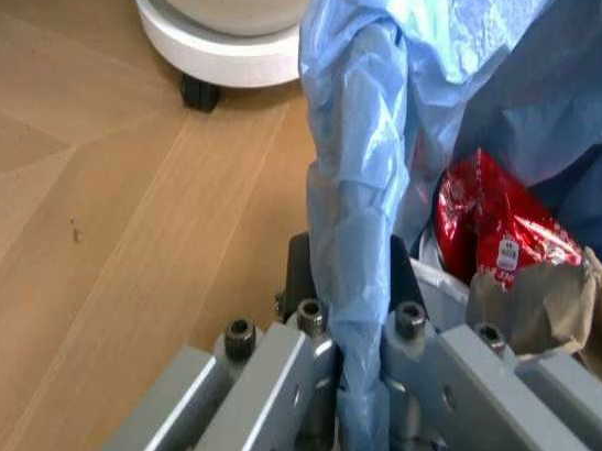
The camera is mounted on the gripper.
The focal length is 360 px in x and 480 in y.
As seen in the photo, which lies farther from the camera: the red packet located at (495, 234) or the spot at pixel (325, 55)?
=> The red packet located at (495, 234)
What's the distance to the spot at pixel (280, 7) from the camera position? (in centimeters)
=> 44.4 cm
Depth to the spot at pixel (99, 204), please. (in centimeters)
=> 51.7 cm
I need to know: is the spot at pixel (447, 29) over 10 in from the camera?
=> Nope
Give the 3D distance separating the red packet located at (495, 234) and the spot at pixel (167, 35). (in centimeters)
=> 46.3 cm
